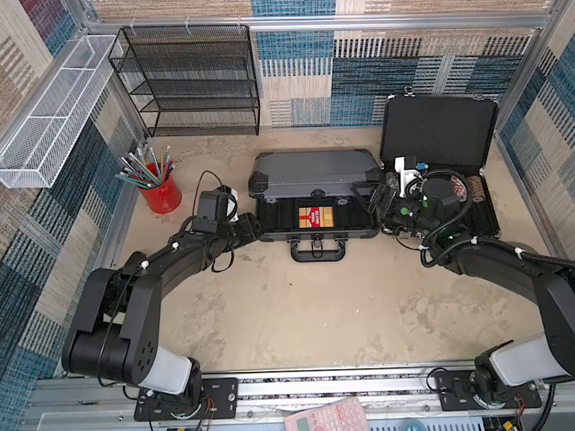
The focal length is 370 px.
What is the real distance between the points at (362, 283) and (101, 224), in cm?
72.8
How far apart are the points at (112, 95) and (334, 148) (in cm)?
68.8
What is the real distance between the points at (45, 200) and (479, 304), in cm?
100.8
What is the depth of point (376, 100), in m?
1.19
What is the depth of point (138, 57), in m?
1.01
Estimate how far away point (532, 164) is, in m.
1.09
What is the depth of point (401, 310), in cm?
86.2
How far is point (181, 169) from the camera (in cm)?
115.0
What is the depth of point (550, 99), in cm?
100.0
